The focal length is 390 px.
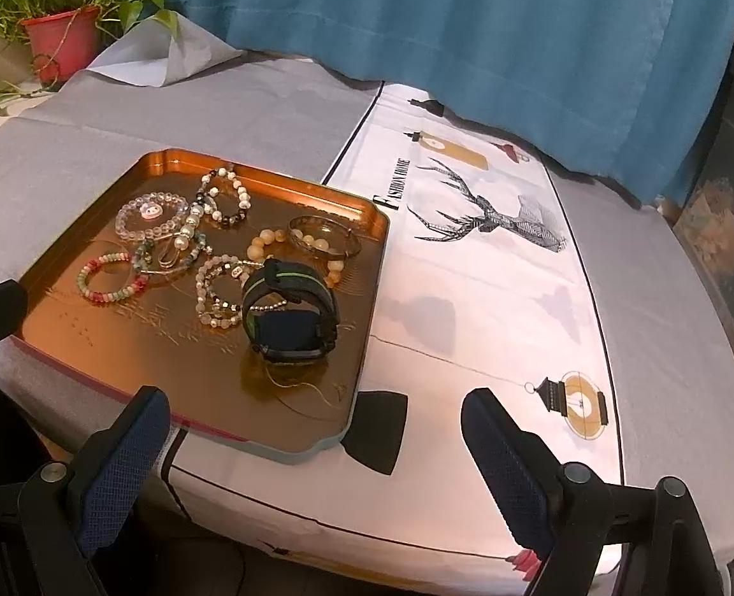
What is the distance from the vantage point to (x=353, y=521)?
0.19 metres

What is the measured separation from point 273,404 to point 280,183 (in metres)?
0.23

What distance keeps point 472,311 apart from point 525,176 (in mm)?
352

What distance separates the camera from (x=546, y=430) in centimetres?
26.5

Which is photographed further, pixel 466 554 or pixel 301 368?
pixel 301 368

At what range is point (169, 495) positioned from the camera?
0.19 metres

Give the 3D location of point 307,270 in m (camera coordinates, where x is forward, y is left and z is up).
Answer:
(0.220, 0.034, 0.016)

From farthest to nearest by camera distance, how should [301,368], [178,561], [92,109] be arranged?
[178,561] → [92,109] → [301,368]

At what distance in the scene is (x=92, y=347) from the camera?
0.21 meters

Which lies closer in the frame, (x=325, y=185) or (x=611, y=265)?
(x=325, y=185)

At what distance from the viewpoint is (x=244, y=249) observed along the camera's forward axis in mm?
306

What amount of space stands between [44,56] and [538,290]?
2.599 ft

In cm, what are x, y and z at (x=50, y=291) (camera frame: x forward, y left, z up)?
(22.4, 23.4, 0.1)

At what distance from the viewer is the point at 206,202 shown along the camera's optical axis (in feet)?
1.08

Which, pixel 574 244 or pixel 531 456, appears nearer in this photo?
pixel 531 456

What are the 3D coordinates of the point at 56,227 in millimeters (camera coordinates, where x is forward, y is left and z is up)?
(264, 273, 61)

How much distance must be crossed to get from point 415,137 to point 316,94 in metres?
0.19

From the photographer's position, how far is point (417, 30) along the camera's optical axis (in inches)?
22.60

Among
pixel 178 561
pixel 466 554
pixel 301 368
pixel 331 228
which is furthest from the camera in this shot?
pixel 178 561

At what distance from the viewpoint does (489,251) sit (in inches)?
15.50

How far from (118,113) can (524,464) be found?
58.4 cm

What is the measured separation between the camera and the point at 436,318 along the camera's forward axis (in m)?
0.31

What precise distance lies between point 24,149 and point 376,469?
0.53 m
